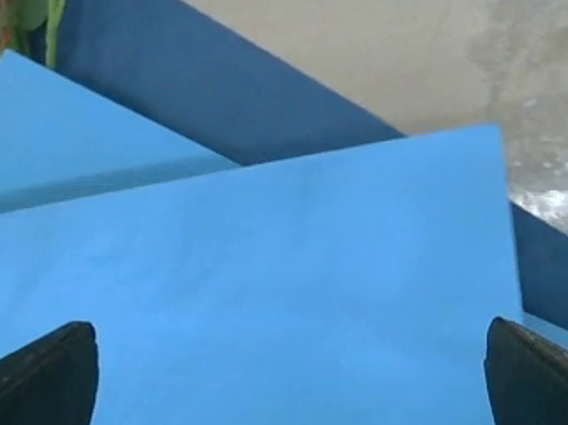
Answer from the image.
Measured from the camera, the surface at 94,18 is 37.6 cm away.
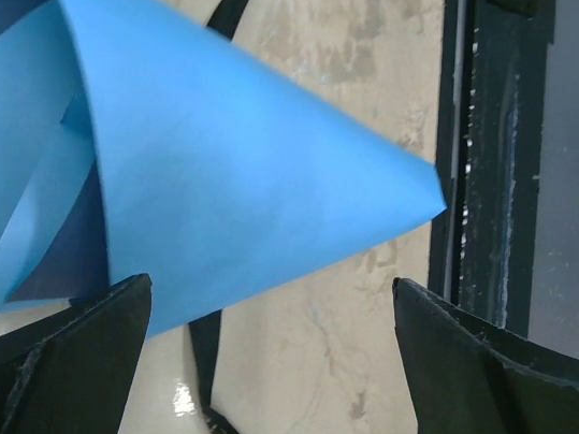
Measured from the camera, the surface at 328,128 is 22.5 cm away.
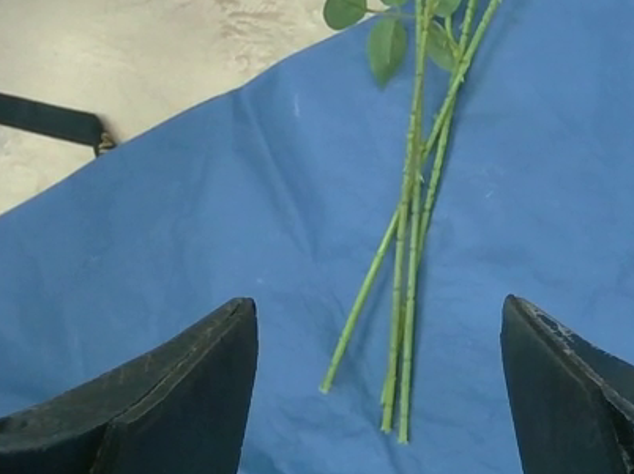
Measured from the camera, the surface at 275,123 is 42.5 cm away.
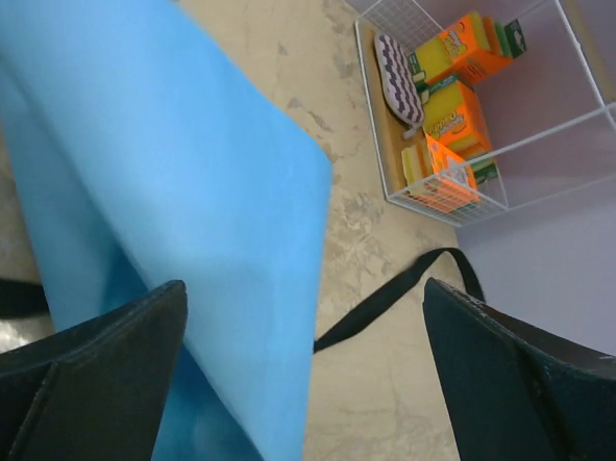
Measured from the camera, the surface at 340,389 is 37.5 cm away.
